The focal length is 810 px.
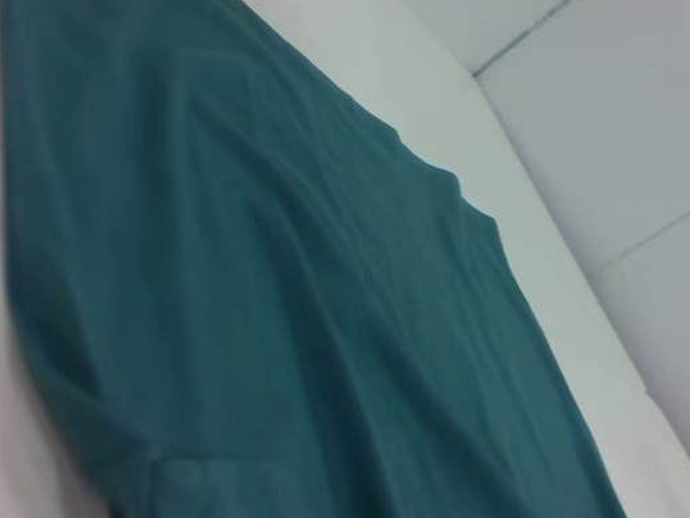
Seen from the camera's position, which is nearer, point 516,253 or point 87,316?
point 87,316

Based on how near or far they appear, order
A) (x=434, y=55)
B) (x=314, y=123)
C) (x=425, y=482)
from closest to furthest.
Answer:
(x=425, y=482) → (x=314, y=123) → (x=434, y=55)

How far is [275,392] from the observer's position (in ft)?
1.056

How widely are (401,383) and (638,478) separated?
363 mm

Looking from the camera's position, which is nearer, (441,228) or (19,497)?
(19,497)

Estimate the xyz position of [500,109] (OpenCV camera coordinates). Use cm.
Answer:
(23.3, -22.6, 122.9)

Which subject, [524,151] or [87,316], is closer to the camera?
[87,316]

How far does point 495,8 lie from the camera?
1174mm

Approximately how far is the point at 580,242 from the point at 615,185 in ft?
0.287

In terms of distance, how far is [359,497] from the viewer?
316mm

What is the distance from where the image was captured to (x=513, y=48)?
1.240m

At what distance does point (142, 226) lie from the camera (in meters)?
0.320

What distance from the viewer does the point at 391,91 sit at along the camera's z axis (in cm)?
79.3

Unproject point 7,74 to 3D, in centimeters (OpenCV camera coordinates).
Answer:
(-12.9, -7.1, 31.6)

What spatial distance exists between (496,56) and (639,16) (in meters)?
0.214

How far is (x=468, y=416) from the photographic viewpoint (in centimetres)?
45.9

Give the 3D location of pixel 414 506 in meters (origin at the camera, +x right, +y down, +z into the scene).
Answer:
(0.030, 0.107, 0.353)

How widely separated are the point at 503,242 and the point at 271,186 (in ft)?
1.342

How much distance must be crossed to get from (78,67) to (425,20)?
2.857 feet

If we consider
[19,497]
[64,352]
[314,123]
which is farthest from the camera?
[314,123]

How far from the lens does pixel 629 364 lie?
93.3 cm

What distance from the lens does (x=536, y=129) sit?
1.181 metres

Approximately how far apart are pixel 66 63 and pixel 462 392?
10.88 inches
